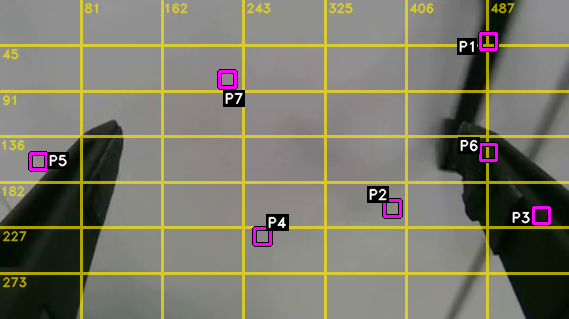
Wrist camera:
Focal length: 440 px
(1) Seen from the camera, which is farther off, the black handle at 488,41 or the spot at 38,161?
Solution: The spot at 38,161
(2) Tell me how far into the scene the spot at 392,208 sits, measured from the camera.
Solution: 26.8 centimetres
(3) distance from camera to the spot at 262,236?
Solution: 32.1 centimetres
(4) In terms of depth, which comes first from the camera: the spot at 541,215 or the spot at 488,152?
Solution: The spot at 541,215
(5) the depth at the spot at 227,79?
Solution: 24.0 centimetres
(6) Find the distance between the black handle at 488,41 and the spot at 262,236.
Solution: 20.3 centimetres
